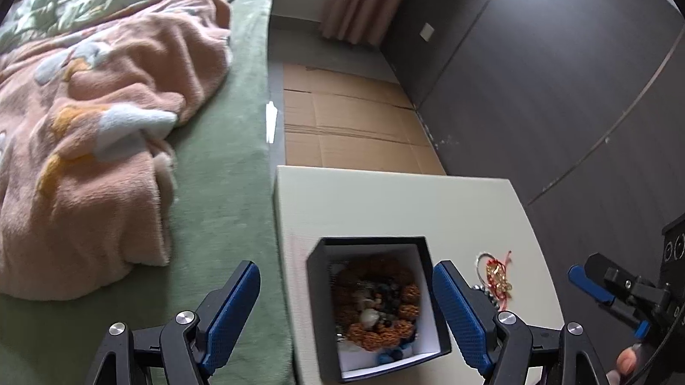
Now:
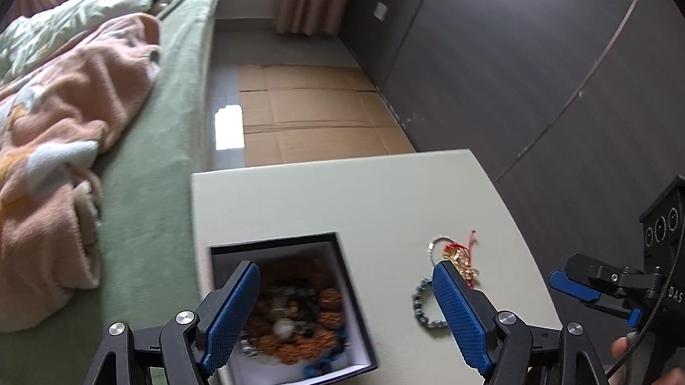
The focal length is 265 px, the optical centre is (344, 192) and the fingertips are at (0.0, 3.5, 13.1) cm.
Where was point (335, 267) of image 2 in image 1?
[418, 267]
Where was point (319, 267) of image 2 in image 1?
[402, 266]
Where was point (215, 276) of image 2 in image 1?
[308, 266]
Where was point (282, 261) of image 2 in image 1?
[372, 258]
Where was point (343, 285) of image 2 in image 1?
[423, 282]
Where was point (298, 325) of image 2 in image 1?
[380, 315]
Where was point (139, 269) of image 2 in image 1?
[217, 251]
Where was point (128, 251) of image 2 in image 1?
[206, 231]
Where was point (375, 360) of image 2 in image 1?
[448, 347]
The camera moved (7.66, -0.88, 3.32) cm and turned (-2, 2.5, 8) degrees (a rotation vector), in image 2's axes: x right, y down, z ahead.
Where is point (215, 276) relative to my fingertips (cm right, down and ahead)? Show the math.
In image 1: (308, 266)
Lens distortion: too large to triangulate
Depth ≈ 17.1 cm
Right of the camera ≈ -9.5 cm
Down from the camera ≈ 6.2 cm
From the fingertips = (right, down, depth) − fingertips = (-9.5, 6.2, 17.1) − (0.0, 3.5, 13.1) = (-9.5, 2.7, 4.0) cm
If I closed now, would that point be between the fingertips? no
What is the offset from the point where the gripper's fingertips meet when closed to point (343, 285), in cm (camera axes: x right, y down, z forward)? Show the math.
In image 1: (423, 282)
Lens distortion: too large to triangulate
Depth ≈ 19.8 cm
Right of the camera ≈ -0.1 cm
Down from the camera ≈ 7.2 cm
From the fingertips = (right, down, depth) − fingertips = (-0.1, 7.2, 19.8) − (0.0, 3.5, 13.1) = (-0.1, 3.7, 6.7) cm
If I closed now, would that point be between the fingertips? no
